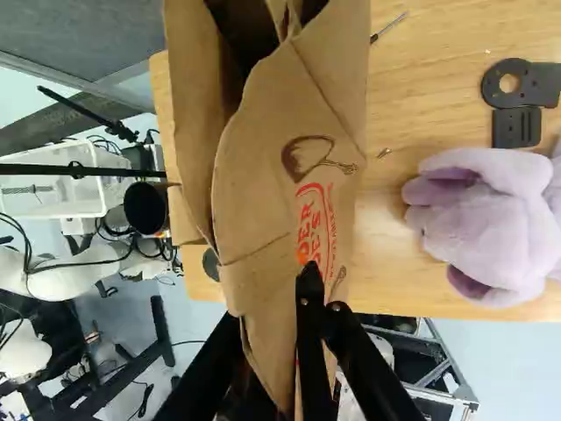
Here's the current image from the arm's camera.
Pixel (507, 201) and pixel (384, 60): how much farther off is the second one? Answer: 15.6cm
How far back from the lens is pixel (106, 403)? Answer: 119.0cm
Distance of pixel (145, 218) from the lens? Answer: 36.7cm
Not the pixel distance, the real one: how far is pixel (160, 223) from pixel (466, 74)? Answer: 57.9cm
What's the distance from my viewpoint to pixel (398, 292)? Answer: 41.7cm
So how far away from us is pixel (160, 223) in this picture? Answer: 38.4cm
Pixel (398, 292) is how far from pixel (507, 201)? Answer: 27.1cm
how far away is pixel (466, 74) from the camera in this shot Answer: 32.9cm
